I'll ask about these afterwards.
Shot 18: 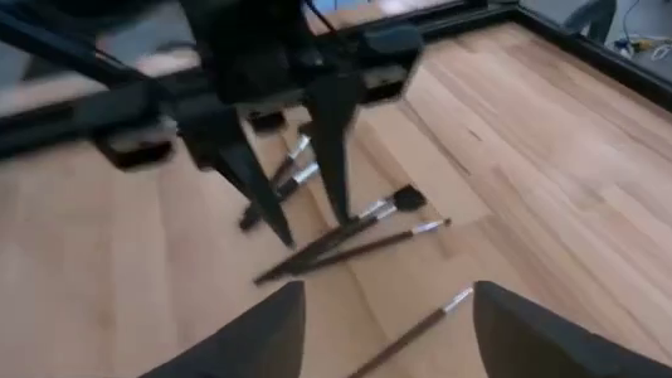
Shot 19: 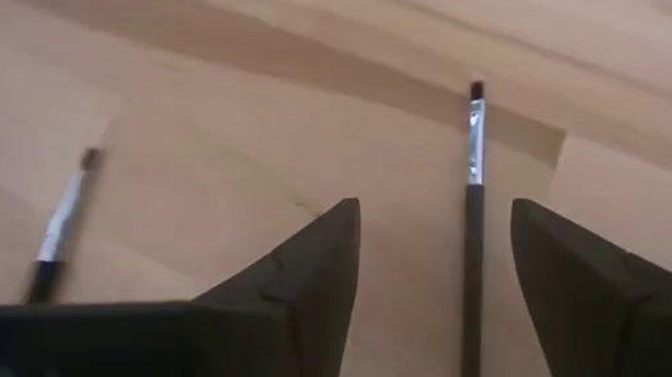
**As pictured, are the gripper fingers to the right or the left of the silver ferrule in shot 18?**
left

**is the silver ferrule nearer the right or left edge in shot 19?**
right

